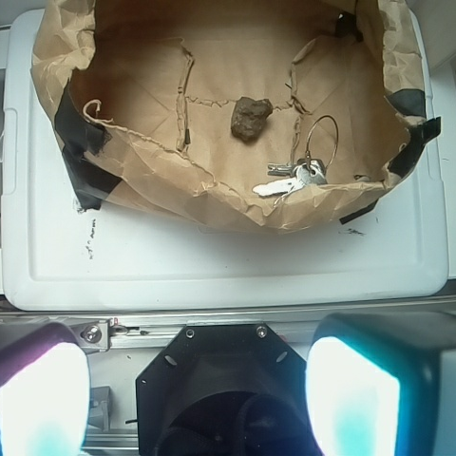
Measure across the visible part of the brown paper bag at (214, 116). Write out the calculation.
Real span ~ 22.2 cm
Edges: (48, 116), (426, 116)
Apparent span = 426 - 48 = 378 px
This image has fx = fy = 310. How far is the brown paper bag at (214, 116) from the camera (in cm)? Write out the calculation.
Depth = focal length * real span / apparent span = 310 * 22.2 / 378 = 18.2 cm
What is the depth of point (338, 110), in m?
0.286
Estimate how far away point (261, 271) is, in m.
0.281
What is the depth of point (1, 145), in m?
0.305
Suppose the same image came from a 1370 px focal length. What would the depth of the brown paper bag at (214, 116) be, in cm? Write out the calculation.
Depth = focal length * real span / apparent span = 1370 * 22.2 / 378 = 80.5 cm
